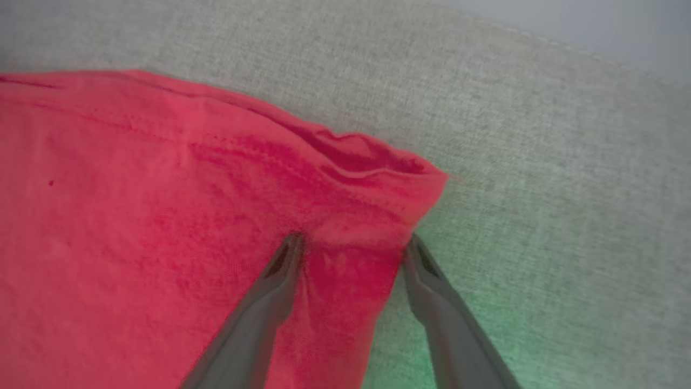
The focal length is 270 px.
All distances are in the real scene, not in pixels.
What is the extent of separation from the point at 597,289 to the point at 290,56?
16.8cm

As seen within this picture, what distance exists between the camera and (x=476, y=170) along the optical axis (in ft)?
0.376

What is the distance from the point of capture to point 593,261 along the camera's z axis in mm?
107

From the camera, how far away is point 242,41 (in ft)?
0.416

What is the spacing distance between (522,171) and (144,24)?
0.193 m

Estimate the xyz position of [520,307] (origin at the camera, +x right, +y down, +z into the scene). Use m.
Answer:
(0.072, 0.047, 0.107)

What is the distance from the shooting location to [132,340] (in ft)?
0.391

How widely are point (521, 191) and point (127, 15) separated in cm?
20.8

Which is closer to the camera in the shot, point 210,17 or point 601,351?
point 601,351

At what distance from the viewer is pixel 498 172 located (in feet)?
0.374

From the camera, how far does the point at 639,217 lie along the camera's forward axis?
10.8 cm

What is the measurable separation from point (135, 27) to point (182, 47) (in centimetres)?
2.9

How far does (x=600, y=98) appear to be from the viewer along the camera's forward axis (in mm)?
116

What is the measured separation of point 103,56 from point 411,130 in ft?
0.513

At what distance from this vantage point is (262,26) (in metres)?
0.127

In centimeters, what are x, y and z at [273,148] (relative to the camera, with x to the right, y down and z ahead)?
(-2.9, -1.9, 11.0)

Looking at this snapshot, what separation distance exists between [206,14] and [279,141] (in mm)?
81

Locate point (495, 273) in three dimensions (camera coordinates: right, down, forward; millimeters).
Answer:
(62, 33, 108)

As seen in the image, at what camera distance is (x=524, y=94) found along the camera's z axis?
0.118 metres
